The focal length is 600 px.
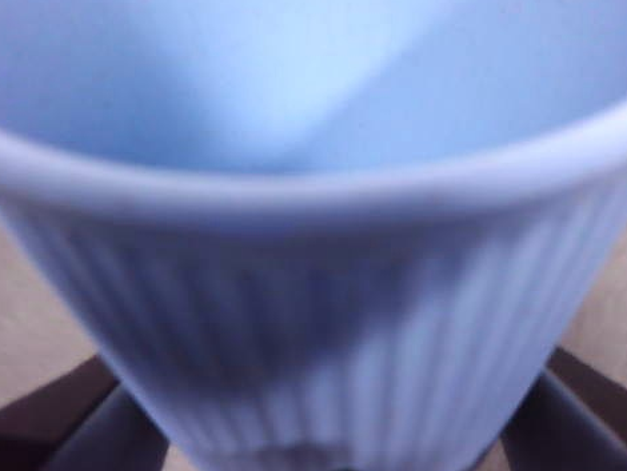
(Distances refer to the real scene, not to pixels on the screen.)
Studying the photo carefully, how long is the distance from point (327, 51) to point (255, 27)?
0.54 inches

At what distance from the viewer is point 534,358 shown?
7.5cm

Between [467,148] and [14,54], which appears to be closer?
[14,54]

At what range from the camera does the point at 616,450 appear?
0.261 feet

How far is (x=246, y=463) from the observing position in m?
0.081

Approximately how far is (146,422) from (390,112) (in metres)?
0.070

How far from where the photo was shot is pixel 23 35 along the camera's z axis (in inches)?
3.12

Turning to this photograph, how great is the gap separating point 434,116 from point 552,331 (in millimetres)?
50

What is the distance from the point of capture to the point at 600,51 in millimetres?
77

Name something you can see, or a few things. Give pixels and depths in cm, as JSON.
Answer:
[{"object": "cup", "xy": [327, 152], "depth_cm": 12.0}]

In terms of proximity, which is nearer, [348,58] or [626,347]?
[348,58]

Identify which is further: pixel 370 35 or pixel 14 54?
pixel 370 35

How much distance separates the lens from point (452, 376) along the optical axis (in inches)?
2.61

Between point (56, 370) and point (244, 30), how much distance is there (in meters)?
0.178

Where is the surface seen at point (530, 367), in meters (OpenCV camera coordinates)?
(0.028, 0.017, 0.077)

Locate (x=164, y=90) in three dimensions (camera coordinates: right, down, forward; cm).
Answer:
(-2.5, -2.5, 10.2)

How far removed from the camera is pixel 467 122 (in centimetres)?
10.3

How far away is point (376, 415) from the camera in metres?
0.068
